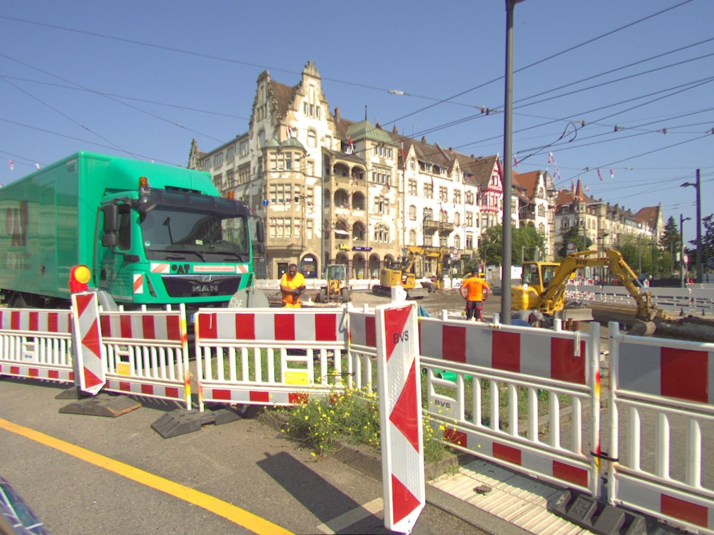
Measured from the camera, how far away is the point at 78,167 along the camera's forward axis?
24.5 ft

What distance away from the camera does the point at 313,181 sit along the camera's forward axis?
51.4 m

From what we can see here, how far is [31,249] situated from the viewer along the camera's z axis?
9.32m

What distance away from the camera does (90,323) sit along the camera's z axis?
16.6ft

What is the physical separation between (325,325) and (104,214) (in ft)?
23.8

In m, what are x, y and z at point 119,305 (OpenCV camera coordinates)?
(-3.59, 0.55, 6.69)

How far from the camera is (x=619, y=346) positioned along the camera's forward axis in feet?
43.7

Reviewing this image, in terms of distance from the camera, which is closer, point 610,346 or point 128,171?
point 128,171

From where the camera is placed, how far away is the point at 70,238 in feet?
25.4

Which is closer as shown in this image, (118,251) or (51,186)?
(118,251)

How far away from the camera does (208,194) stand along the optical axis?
888 centimetres

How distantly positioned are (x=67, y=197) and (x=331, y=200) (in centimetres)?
4338

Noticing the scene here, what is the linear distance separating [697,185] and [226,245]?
126ft

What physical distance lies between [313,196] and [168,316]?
157 ft

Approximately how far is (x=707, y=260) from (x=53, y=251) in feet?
137

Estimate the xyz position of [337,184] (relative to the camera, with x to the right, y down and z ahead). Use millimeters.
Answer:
(-2328, -9331, 51264)

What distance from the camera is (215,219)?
8768 mm

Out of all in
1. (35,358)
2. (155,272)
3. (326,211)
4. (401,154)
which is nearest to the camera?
(401,154)

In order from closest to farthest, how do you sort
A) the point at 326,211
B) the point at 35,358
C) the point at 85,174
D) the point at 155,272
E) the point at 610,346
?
the point at 155,272 → the point at 85,174 → the point at 35,358 → the point at 610,346 → the point at 326,211

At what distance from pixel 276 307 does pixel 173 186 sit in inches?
175

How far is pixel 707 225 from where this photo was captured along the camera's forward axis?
111 ft

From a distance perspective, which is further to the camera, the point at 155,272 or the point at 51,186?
the point at 51,186

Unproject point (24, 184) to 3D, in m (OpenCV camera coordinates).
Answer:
(-7.25, -1.76, 9.60)
